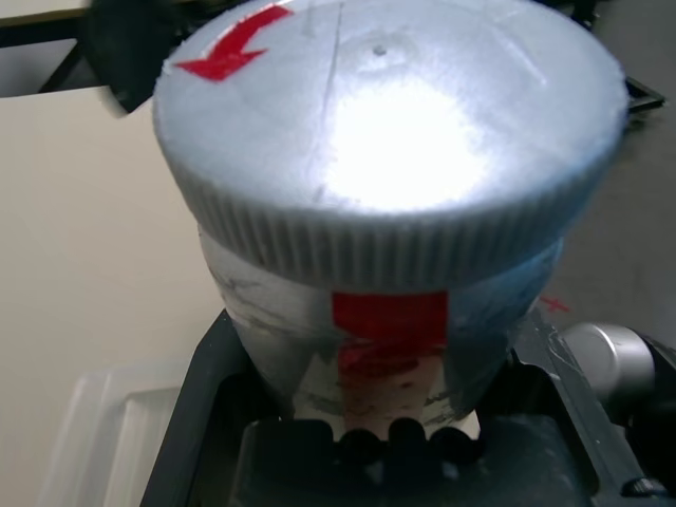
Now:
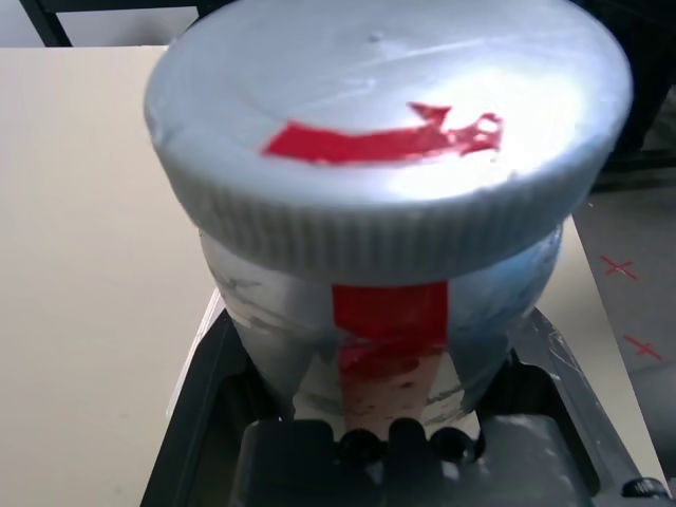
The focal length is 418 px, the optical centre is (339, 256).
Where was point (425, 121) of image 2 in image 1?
moved
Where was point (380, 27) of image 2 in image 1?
moved
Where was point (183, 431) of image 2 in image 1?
on the gripper
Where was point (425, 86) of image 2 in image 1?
moved
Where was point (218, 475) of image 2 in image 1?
on the gripper
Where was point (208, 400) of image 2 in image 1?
on the gripper
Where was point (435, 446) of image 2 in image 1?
on the gripper
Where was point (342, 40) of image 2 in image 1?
moved
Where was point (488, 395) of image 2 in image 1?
on the gripper
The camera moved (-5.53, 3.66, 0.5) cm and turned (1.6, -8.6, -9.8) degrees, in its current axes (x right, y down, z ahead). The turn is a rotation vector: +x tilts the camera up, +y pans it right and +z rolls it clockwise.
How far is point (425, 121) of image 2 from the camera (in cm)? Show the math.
Match in image 1: it moved, so can't triangulate
Estimated depth ~ 5.0 cm
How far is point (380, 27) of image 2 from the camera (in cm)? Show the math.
Match in image 1: it moved, so can't triangulate
Estimated depth ~ 6.1 cm
